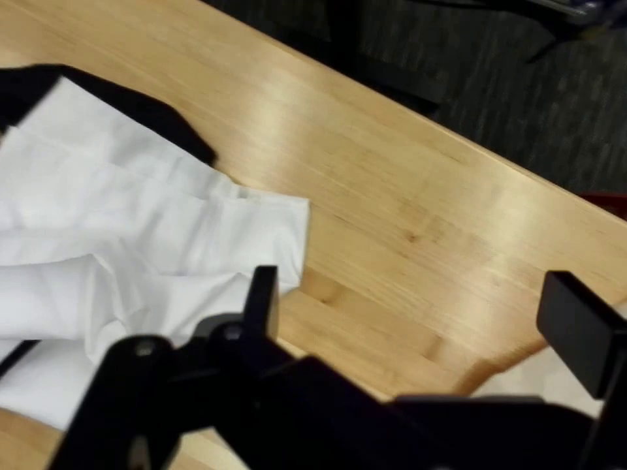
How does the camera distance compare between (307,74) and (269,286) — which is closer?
(269,286)

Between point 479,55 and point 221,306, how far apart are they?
1.169 metres

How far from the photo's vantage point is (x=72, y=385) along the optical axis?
1.620 feet

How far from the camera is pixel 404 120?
17.88 inches

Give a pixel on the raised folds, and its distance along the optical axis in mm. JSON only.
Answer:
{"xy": [109, 294], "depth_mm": 424}

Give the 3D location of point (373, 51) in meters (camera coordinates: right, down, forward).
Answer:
(0.171, -0.517, 1.346)

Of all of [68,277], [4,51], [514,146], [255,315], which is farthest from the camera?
[514,146]

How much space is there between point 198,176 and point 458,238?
0.255 m

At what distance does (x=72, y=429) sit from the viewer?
83 mm

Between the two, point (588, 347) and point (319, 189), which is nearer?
point (588, 347)

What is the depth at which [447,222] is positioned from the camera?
45.7 centimetres

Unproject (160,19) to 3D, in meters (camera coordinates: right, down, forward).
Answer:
(-0.149, -0.211, 0.472)

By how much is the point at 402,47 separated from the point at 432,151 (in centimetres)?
100.0

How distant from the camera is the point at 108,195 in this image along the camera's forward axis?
1.459 feet

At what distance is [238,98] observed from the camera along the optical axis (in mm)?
470

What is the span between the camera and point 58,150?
1.417ft

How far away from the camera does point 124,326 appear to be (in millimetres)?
401

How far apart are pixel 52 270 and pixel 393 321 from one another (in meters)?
0.317
